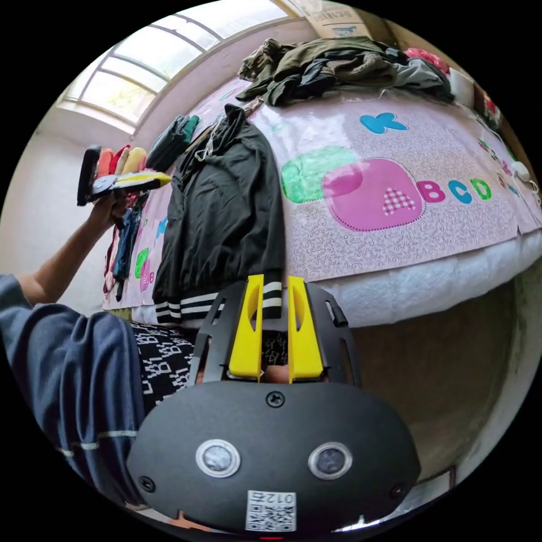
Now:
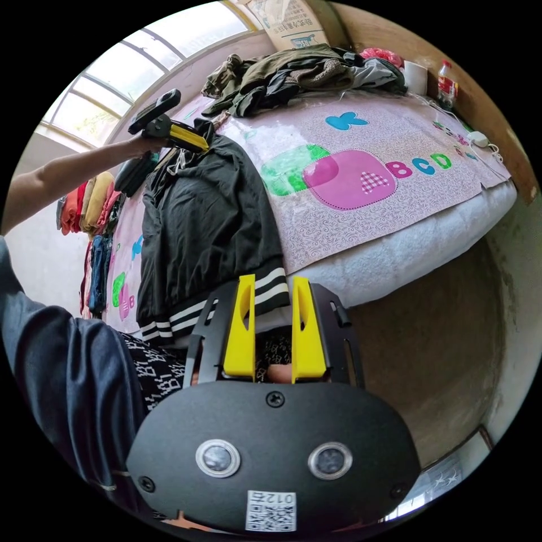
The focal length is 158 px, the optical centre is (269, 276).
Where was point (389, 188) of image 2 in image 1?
[414, 213]
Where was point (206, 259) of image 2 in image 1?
[215, 257]
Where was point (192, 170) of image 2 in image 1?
[218, 159]
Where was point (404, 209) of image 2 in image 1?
[424, 241]
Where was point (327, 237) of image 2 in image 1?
[329, 258]
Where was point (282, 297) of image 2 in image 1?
[271, 310]
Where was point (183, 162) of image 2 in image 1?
[210, 149]
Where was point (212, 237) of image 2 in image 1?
[224, 235]
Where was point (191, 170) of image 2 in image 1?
[216, 159]
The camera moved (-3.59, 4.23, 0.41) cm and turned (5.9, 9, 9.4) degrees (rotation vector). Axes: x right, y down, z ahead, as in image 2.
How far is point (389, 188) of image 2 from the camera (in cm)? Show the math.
Match in image 1: (414, 213)
Lens distortion: too large to triangulate
Estimated depth: about 18.9 cm
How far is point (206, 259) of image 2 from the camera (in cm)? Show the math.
Match in image 1: (215, 257)
Lens distortion: small
With the camera's turn undone = (215, 257) rotated by (-5.9, -9, -9.4) degrees = (185, 284)
Disparity in y = 284 - 259 = 25 px
Pixels from centre = 284 - 276 = 8 px
Depth = (focal length * move down - pixels from centre * move ahead) / disparity = (158 * 4.23 - 8 * 0.41) / 25 = (668.34 - 3.28) / 25 = 665.06 / 25 = 26.6 cm
